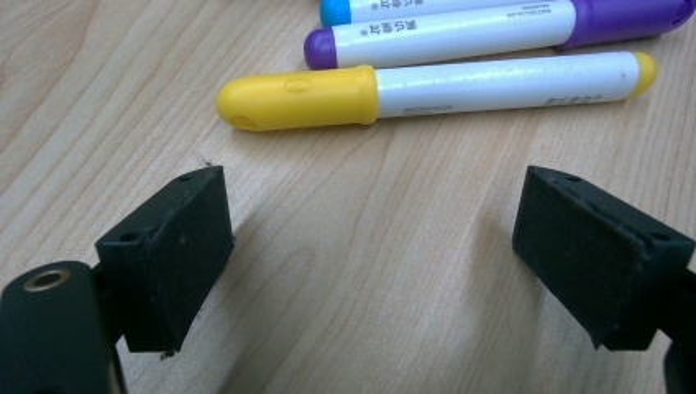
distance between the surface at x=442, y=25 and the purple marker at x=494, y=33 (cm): 2
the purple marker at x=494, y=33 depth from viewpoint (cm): 11
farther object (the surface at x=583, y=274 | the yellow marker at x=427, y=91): yellow marker at x=427, y=91
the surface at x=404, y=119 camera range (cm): 12
